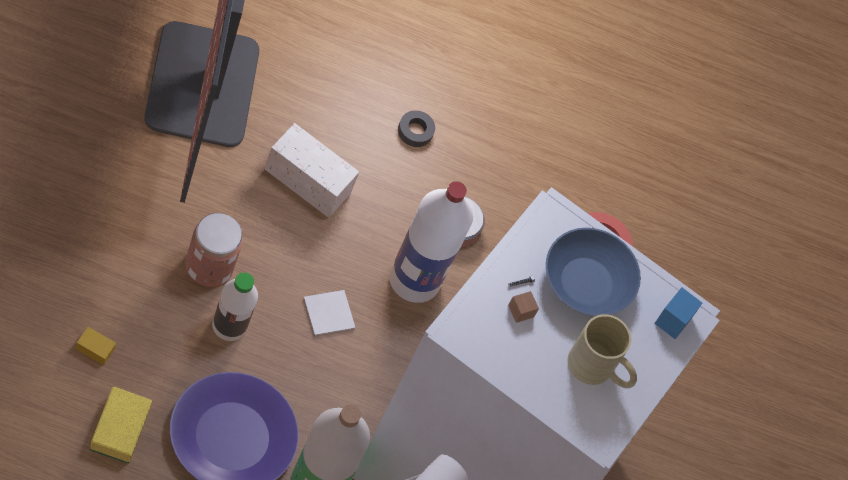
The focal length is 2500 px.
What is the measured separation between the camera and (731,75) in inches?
176.40

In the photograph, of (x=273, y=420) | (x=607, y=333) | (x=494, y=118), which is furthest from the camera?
(x=494, y=118)

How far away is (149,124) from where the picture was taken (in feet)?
13.667

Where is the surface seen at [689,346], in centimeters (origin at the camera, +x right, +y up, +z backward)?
(37.9, -15.2, -357.1)

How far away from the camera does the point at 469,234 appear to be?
13.683ft

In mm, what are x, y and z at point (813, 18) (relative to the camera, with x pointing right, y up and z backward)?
(714, 406, -4580)

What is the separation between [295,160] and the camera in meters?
4.118

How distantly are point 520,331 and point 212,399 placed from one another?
65.5 centimetres

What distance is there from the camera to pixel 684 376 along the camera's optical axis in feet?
13.695

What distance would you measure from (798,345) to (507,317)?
0.890 m

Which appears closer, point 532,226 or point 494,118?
point 532,226

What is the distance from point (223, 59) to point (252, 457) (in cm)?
66.4

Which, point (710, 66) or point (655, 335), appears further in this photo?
point (710, 66)

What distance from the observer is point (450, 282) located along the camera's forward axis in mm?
4161

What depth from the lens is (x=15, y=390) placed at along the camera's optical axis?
3.905 metres

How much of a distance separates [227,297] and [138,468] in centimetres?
30.0

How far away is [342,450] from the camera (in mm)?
3701
